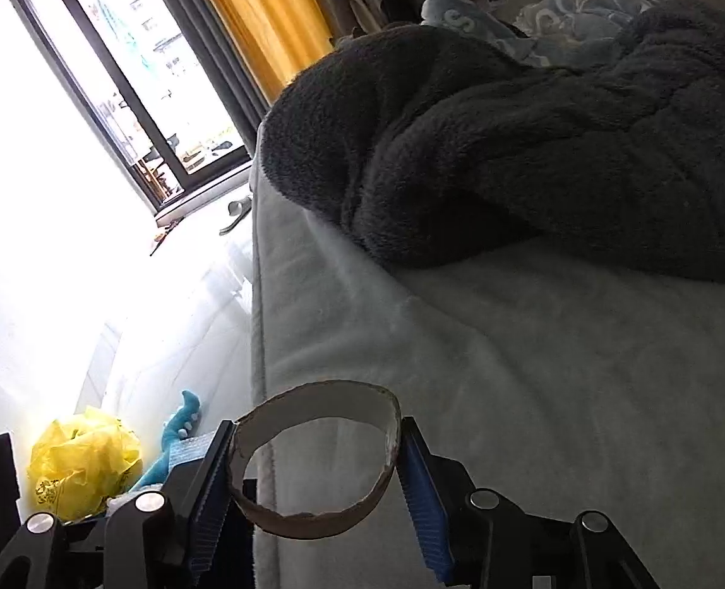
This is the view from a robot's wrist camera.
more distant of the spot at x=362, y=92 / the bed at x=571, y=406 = the spot at x=362, y=92
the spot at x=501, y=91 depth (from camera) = 10.4in
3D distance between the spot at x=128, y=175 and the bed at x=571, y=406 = 93.4in
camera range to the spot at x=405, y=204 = 10.2in
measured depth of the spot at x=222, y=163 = 82.4in
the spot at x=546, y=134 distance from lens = 8.6in
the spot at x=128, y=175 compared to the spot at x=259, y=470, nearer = the spot at x=259, y=470
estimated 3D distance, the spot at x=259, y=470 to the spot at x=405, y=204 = 8.0in
